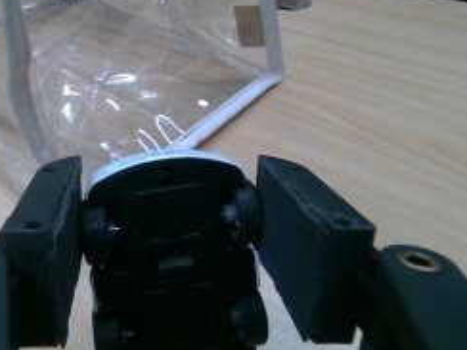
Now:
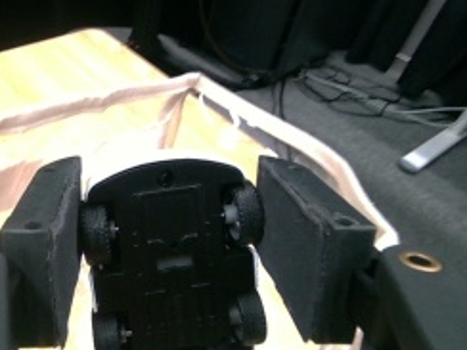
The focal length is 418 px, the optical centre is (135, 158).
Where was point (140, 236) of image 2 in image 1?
moved
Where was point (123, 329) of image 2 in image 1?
moved
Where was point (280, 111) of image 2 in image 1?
hidden
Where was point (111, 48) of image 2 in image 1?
out of view
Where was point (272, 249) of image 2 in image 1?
on the gripper
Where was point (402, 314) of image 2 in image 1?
on the gripper
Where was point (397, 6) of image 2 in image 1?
out of view
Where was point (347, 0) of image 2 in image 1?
out of view
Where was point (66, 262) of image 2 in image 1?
on the gripper
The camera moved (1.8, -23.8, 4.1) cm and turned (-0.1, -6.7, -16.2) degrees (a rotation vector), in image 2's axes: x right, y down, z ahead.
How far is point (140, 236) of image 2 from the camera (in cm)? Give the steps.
In image 1: it moved, so can't triangulate
Depth by eye ≈ 9.5 cm
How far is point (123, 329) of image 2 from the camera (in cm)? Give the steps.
In image 1: it moved, so can't triangulate
Depth by eye ≈ 10.0 cm
